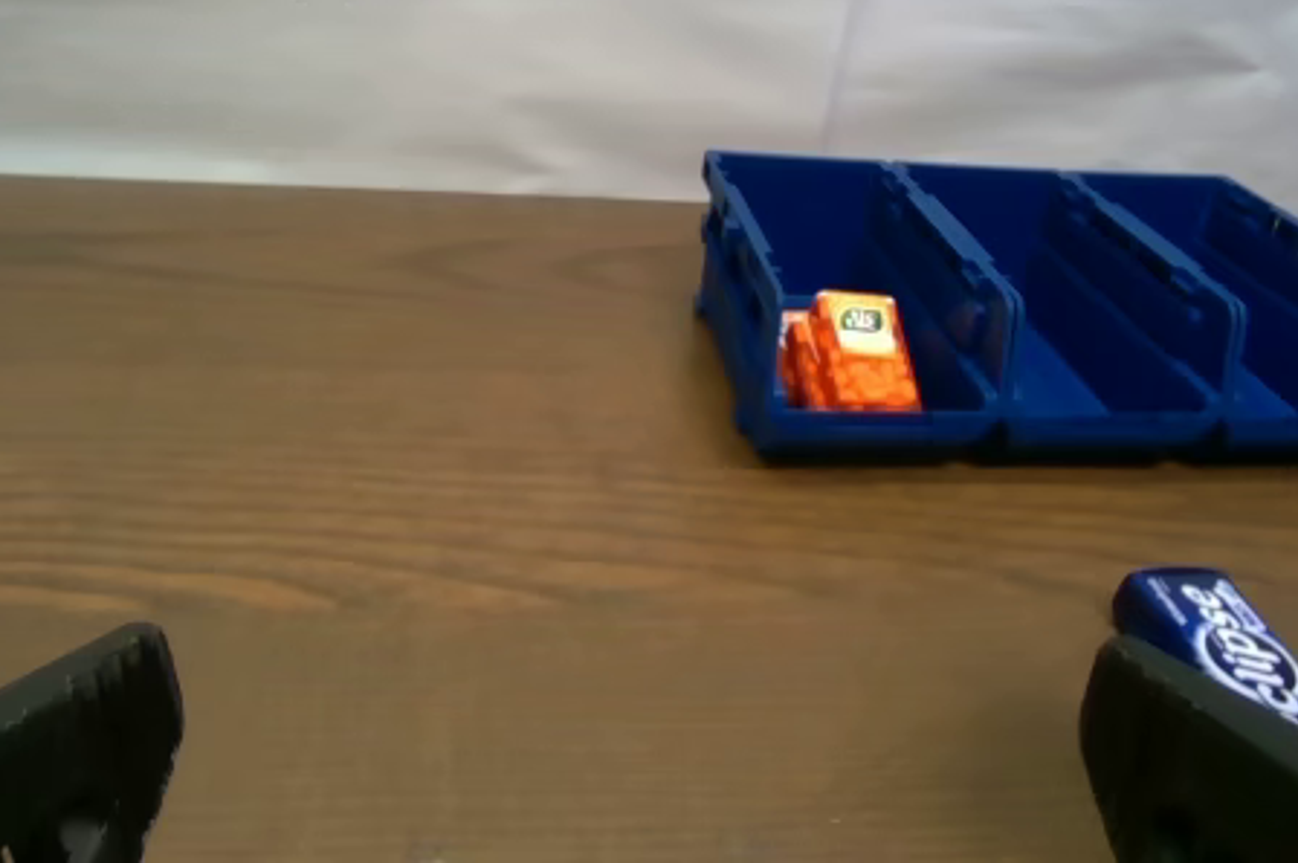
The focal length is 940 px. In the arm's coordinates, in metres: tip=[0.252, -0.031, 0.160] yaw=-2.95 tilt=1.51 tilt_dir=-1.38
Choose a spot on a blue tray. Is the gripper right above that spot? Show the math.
Blue tray: pixel (1137, 314)
Going straight down, the gripper lands: below the picture
Gap right in the picture ≈ 0.232 m
Gap up in the picture ≈ 0.332 m
Picture right, in the arm's axes = (cos(yaw), sin(yaw)) = (cos(-2.95), sin(-2.95)) = (-0.982, -0.190)
Picture up, in the arm's axes = (-sin(yaw), cos(yaw)) = (0.190, -0.982)
Move = gap right · picture right + gap up · picture up = 0.232 · (-0.982, -0.190) + 0.332 · (0.190, -0.982) = (-0.165, -0.370) m
Goal = tip + move = (0.252, -0.031) + (-0.165, -0.370) = (0.087, -0.401) m
Distance to move = √((-0.165)² + (-0.370)²) = 0.405 m
Lined up (within 0.02 m)? 0.405 ≥ 0.02, so no
